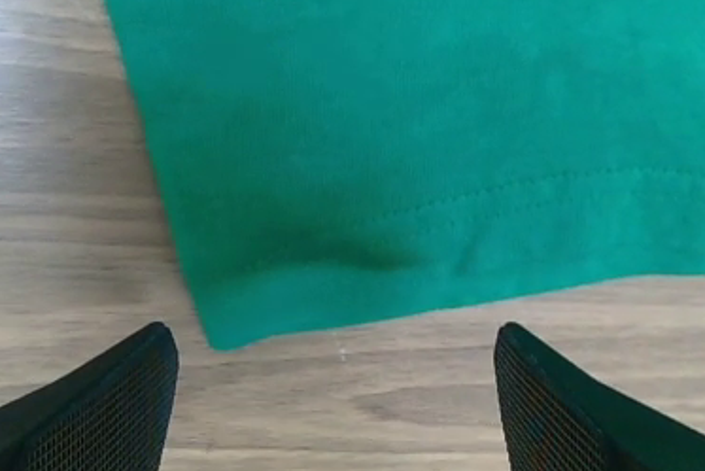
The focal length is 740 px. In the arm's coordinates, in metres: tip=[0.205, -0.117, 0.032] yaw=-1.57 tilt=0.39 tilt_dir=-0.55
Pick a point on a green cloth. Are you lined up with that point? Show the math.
Green cloth: at (464, 42)
Spot straight below the gripper: (314, 287)
Offset right in the image ≈ 0.031 m
Offset up in the image ≈ 0.053 m
Image right, in the arm's axes = (cos(yaw), sin(yaw)) = (cos(-1.57), sin(-1.57)) = (0.001, -1.000)
Image up, in the arm's axes = (-sin(yaw), cos(yaw)) = (1.000, 0.001)
Move = offset right · image right + offset up · image up = 0.031 · (0.001, -1.000) + 0.053 · (1.000, 0.001) = (0.053, -0.031) m
Target = tip + move = (0.205, -0.117) + (0.053, -0.031) = (0.258, -0.148) m
Distance to move = √(0.053² + (-0.031)²) = 0.061 m
Lined up (within 0.02 m)? 0.061 ≥ 0.02, so no
